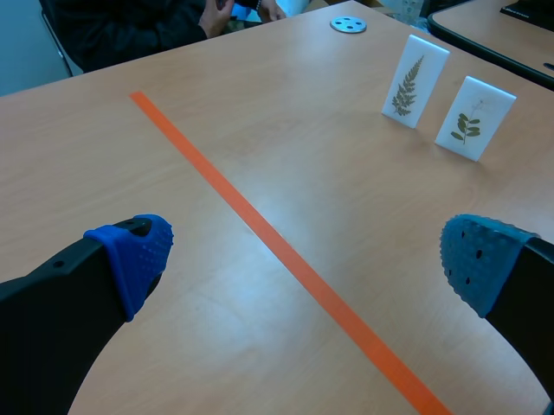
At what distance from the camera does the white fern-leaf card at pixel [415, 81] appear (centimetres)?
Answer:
45.5cm
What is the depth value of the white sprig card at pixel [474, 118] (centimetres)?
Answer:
42.7cm
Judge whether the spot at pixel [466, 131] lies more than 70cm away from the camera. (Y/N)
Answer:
N
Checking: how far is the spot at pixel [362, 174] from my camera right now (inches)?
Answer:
16.8in
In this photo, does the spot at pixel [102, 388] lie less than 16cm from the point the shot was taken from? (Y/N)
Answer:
N
